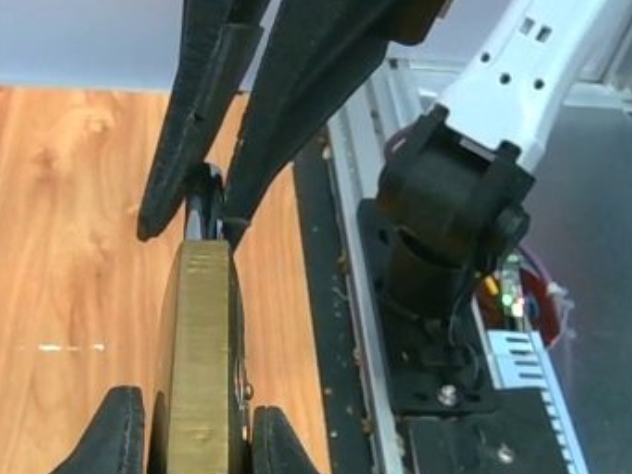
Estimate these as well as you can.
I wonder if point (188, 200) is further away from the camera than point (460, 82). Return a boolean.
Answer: False
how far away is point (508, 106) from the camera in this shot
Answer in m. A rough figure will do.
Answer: 0.47 metres
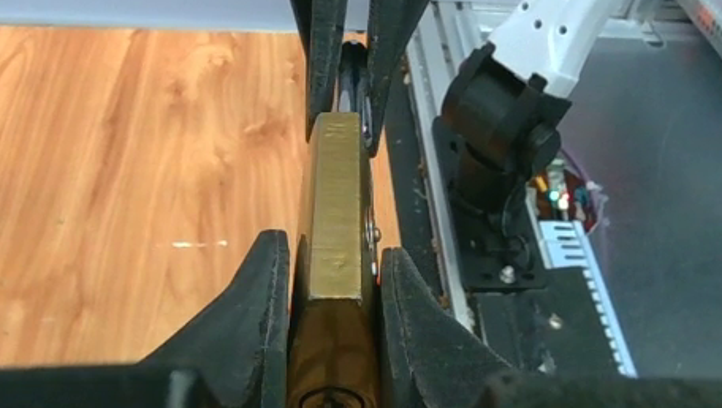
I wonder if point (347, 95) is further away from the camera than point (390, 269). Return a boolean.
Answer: True
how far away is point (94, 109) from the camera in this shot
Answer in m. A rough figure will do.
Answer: 0.64 metres
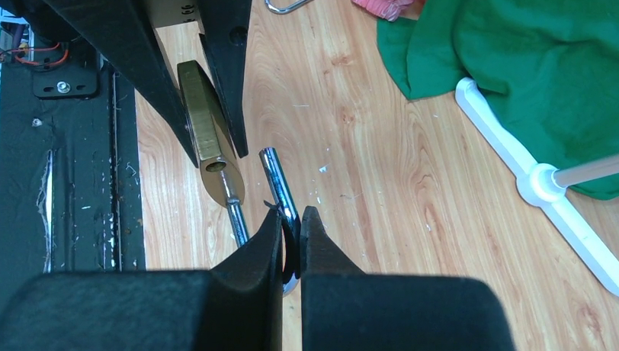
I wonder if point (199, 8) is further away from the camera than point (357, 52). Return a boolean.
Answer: False
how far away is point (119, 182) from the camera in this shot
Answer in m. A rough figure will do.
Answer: 0.39 metres
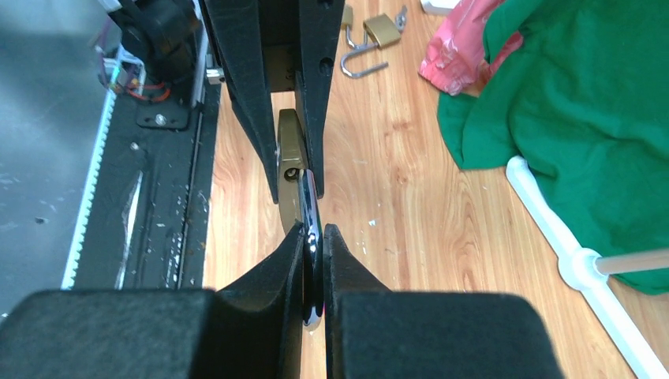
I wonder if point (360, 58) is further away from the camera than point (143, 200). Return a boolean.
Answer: True
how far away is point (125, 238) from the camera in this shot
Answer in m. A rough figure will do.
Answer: 0.43 metres
